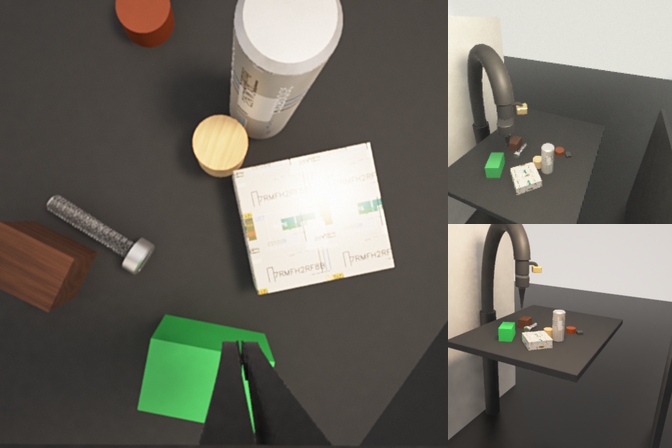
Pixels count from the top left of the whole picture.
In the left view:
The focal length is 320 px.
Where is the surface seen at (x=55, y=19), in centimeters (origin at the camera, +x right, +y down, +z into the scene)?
(-15.1, -18.4, 28.3)

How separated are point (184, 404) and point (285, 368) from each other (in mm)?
103

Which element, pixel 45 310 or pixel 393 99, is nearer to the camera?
pixel 45 310

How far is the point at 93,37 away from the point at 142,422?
35.3 centimetres

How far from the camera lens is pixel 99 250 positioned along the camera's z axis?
28.7 centimetres

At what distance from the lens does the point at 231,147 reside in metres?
0.244

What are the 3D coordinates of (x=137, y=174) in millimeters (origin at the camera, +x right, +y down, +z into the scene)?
(-79, -45, 285)

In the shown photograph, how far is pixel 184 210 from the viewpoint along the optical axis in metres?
0.286

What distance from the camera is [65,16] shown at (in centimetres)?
28.3

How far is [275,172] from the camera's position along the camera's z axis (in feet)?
0.812

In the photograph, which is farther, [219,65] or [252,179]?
[219,65]

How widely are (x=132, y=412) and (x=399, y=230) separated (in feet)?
0.967

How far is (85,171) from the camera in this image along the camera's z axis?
0.285m

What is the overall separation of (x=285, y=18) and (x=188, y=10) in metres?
0.173

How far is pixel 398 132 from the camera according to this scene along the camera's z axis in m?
0.285

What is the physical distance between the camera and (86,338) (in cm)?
28.8
